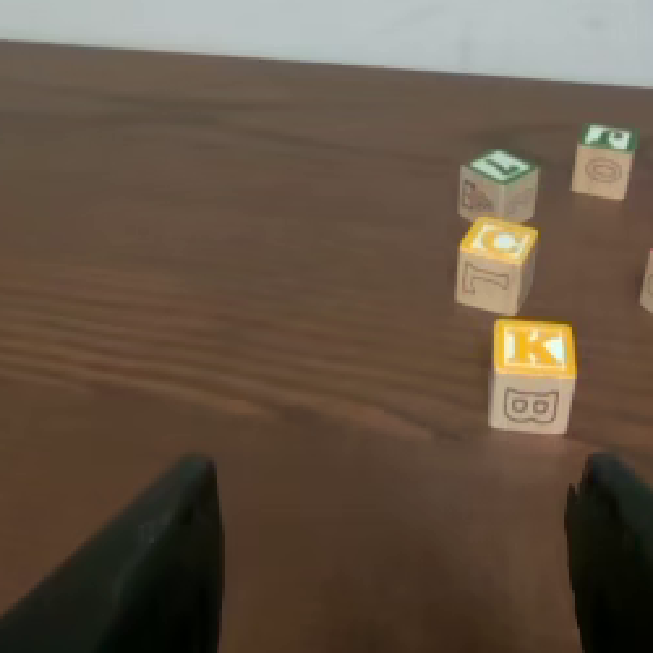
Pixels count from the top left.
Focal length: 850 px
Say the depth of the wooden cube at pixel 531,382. 31.0 cm
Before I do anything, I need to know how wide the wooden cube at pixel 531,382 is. 3.0 cm
